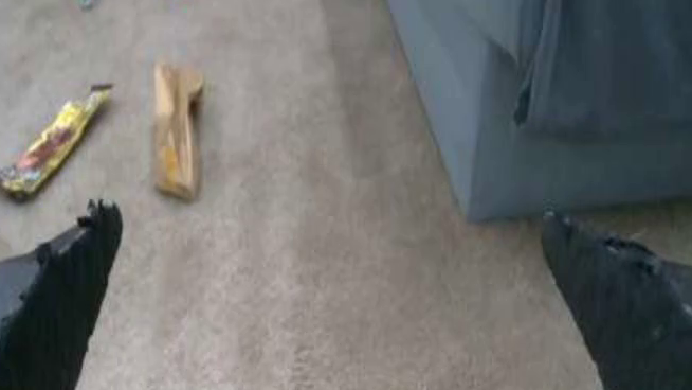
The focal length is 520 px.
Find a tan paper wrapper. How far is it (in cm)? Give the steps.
Pixel: (177, 127)
Endpoints: (176, 197), (179, 67)
Span in pixels = sqrt((179 - 176)^2 + (197 - 67)^2) = 130 px
Real span: about 17.5 cm
Distance from the camera = focal length * real span / span in pixels = 520 * 17.5 / 130 = 70.0 cm
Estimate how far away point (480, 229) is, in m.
0.581
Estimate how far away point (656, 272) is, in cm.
9.0
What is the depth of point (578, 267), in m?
0.109
